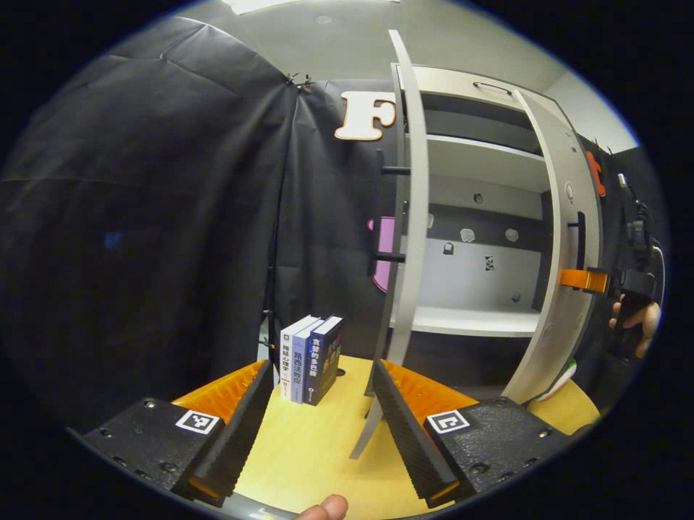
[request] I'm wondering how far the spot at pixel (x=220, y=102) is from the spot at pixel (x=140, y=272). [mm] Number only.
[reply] 554
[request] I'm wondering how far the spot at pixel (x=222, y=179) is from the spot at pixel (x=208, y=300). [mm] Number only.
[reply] 401
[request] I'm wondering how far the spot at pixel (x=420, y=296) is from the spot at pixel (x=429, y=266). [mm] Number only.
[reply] 107
